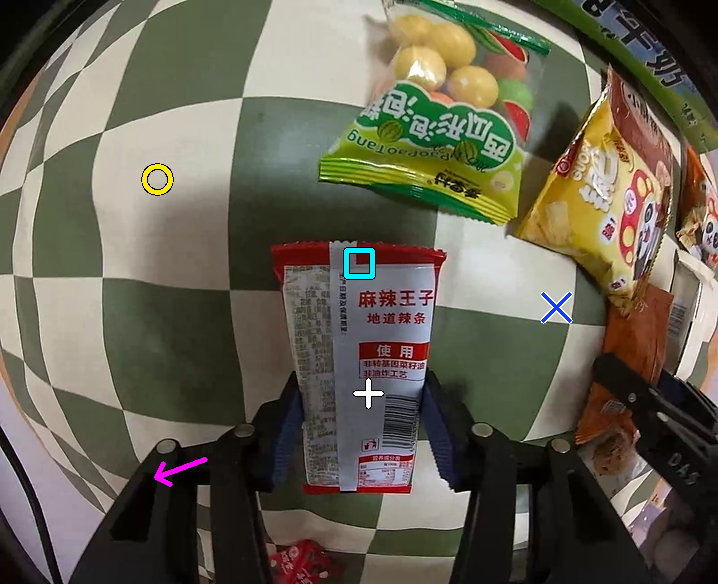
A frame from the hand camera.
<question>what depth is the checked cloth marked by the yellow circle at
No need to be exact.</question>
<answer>9 cm</answer>
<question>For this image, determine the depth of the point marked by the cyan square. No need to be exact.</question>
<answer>8 cm</answer>
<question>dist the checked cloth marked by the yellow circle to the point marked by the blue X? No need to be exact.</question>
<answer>21 cm</answer>
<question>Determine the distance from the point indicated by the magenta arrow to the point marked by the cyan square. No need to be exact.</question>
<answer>8 cm</answer>
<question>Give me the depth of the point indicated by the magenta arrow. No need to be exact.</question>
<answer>5 cm</answer>
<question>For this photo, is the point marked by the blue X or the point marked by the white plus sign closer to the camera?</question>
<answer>the point marked by the white plus sign</answer>
